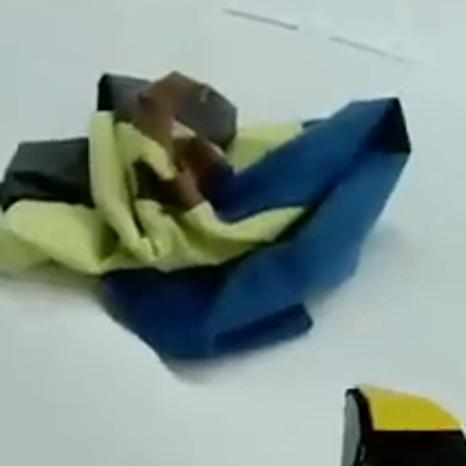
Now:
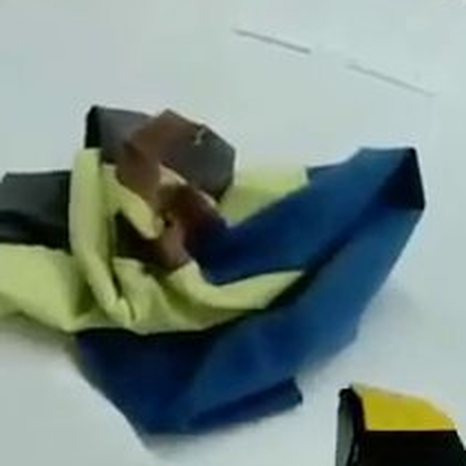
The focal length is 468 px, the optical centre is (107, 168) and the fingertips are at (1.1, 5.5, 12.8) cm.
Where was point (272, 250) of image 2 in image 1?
[276, 190]
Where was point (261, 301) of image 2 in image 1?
[269, 234]
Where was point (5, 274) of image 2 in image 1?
[32, 227]
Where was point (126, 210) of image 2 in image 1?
[146, 156]
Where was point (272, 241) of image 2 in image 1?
[275, 183]
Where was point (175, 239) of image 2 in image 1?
[189, 182]
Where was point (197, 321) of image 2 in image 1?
[213, 256]
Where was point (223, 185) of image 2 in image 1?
[228, 137]
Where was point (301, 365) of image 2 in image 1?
[308, 293]
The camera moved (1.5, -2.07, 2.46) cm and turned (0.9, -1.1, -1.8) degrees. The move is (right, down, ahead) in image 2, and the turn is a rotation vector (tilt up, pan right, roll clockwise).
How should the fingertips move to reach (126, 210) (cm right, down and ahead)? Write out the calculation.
Same point in image 1: (146, 156)
Lens distortion: small
Without the rotation = (146, 156) rotated by (-0.9, 1.1, 1.8) degrees = (155, 165)
Parallax in y = 165 - 210 = -45 px
Pixels from centre = 165 - 168 = -3 px
Depth = (focal length × move down - pixels from centre × move ahead) / parallax = (468 × (-2.07) - (-3) × 2.46) / (-45) = (-968.76 - (-7.38)) / (-45) = -961.38 / (-45) = 21.4 cm
Right of the camera = (x - centre x) × depth / focal length = (126 - 107) × 21.4 / 468 = 0.9 cm
Down from the camera = (y - centre y) × depth / focal length = (210 - 168) × 21.4 / 468 = 1.9 cm
From the fingertips = (right, down, depth) - fingertips = (0.9, 1.9, 21.4) - (1.1, 5.5, 12.8) = (-0.2, -3.6, 8.6) cm
Would the fingertips close on that exact spot? no
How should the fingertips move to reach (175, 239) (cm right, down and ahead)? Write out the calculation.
Same point in image 1: (189, 182)
Lens distortion: small
Without the rotation = (189, 182) rotated by (-0.9, 1.1, 1.8) degrees = (198, 192)
Parallax in y = 192 - 239 = -47 px
Pixels from centre = 192 - 168 = 24 px
Depth = (focal length × move down - pixels from centre × move ahead) / parallax = (468 × (-2.07) - 24 × 2.46) / (-47) = (-968.76 - 59.04) / (-47) = -1027.8 / (-47) = 21.9 cm
Right of the camera = (x - centre x) × depth / focal length = (175 - 107) × 21.9 / 468 = 3.2 cm
Down from the camera = (y - centre y) × depth / focal length = (239 - 168) × 21.9 / 468 = 3.3 cm
From the fingertips = (right, down, depth) - fingertips = (3.2, 3.3, 21.9) - (1.1, 5.5, 12.8) = (2.1, -2.2, 9.1) cm
Would the fingertips close on that exact spot? no
